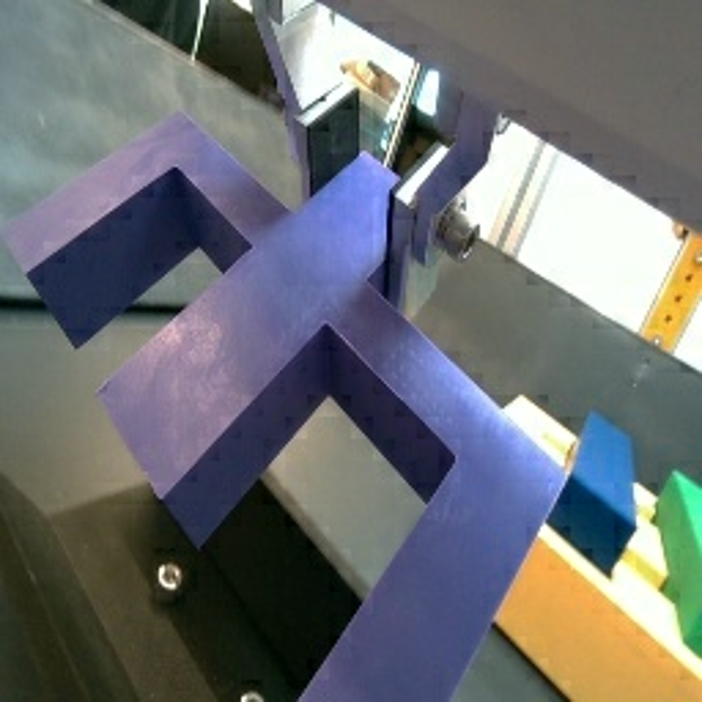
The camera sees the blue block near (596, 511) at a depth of 23.4 cm.
